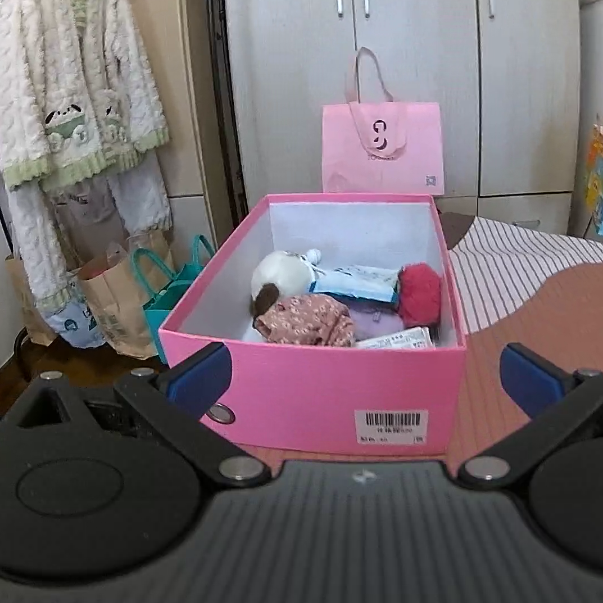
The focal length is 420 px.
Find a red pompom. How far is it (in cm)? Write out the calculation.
Position in the image: (420, 294)
Edges: (419, 326), (421, 262)
Size in the image = sqrt((421 - 419)**2 + (326 - 262)**2) = 64 px
Actual size ~ 5.9 cm
Distance from the camera = focal length * actual size / size in the image = 420 * 5.9 / 64 = 38.7 cm
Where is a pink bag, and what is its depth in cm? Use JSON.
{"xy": [382, 149], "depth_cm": 107.1}
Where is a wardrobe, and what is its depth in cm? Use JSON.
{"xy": [413, 14], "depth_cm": 102.9}
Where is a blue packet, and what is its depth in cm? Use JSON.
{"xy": [357, 286], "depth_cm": 40.1}
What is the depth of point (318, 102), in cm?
112.1
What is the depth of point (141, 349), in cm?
112.8
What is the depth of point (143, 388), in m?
0.083
